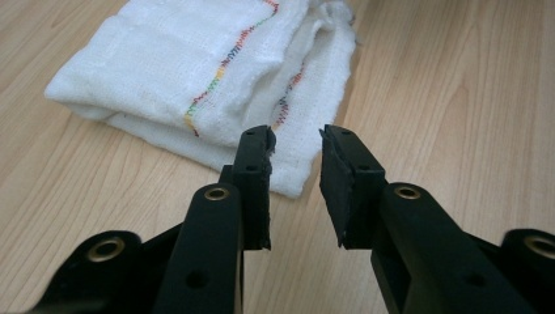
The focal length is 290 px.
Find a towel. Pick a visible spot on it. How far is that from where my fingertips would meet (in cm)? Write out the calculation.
Where the fingertips would meet: at (303, 162), depth ~ 11.2 cm
Towel: at (193, 69), depth ~ 15.1 cm
Forward = object depth - fingertip depth = 15.1 - 11.2 = 3.9 cm
Right of the fingertips ~ -5.5 cm
Down from the fingertips ~ -4.8 cm
Distance = sqrt(forward**2 + right**2 + down**2) = sqrt(3.9**2 + (-5.5)**2 + (-4.8)**2) = 8.3 cm
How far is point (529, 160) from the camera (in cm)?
14.9
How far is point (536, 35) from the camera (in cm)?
18.0
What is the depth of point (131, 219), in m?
0.153
